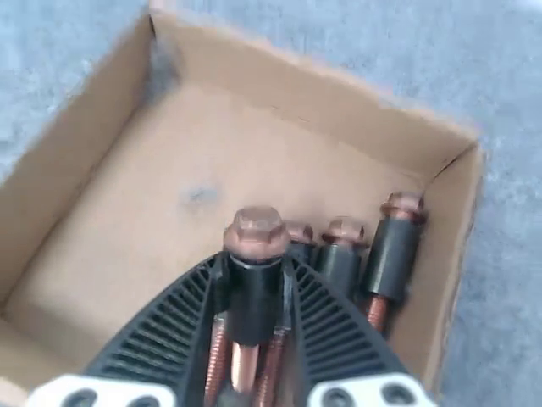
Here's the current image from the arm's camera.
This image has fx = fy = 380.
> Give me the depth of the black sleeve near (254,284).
Along the camera's viewing axis, the black sleeve near (254,284) is 12.1 centimetres out.
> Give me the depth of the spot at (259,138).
Along the camera's viewing axis, the spot at (259,138) is 20.5 centimetres out.
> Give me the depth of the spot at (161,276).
Along the camera's viewing axis, the spot at (161,276) is 17.2 centimetres out.
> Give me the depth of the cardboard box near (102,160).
Along the camera's viewing axis, the cardboard box near (102,160) is 19.2 centimetres out.
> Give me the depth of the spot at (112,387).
Along the camera's viewing axis, the spot at (112,387) is 7.2 centimetres out.
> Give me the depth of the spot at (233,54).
Along the camera's viewing axis, the spot at (233,54) is 19.1 centimetres out.
